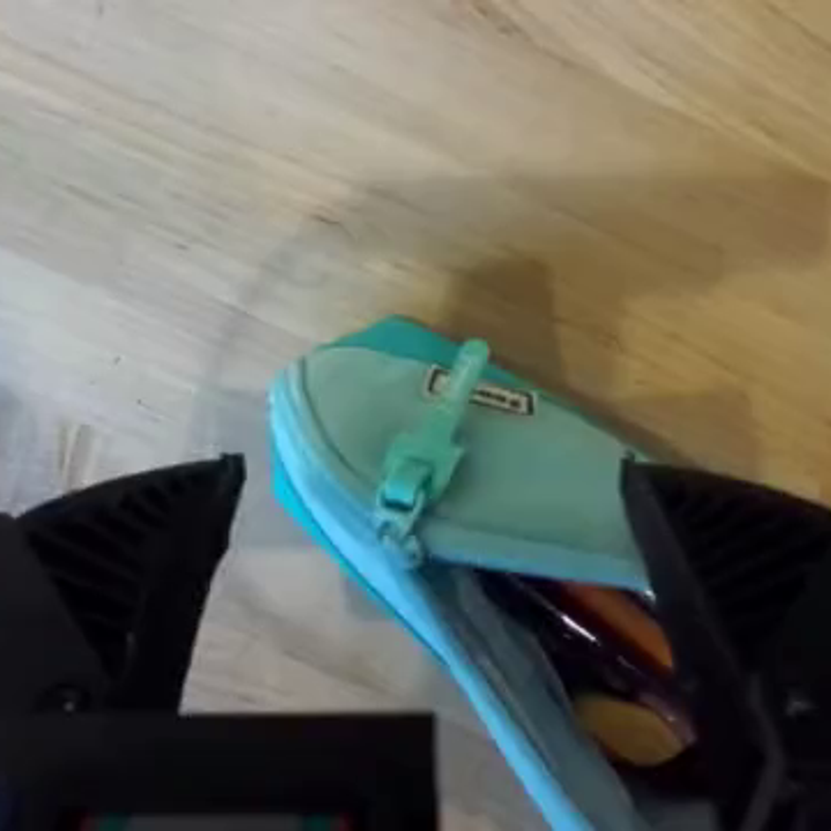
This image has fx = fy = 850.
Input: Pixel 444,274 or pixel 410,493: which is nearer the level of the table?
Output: It's pixel 444,274.
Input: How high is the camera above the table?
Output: It's 29.4 centimetres up.
